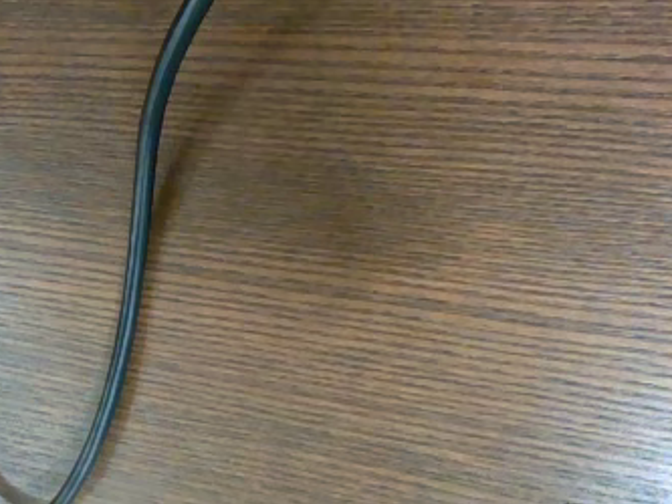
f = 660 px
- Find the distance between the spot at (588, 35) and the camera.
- 13.5cm
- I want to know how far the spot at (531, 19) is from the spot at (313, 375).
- 8.8cm
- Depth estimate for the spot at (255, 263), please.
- 15.4cm
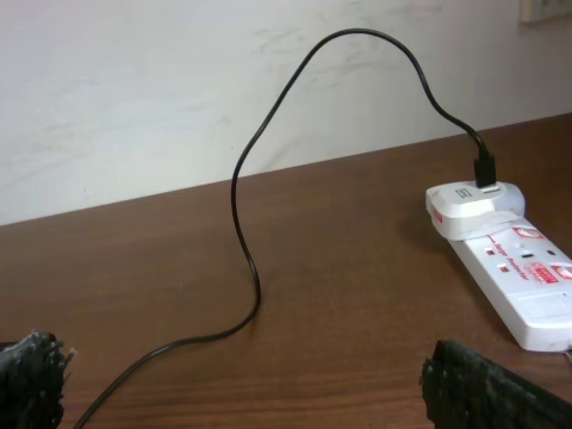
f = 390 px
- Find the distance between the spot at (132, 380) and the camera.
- 30.8cm
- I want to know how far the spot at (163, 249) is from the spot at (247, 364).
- 22.5cm
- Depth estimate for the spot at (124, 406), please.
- 28.8cm
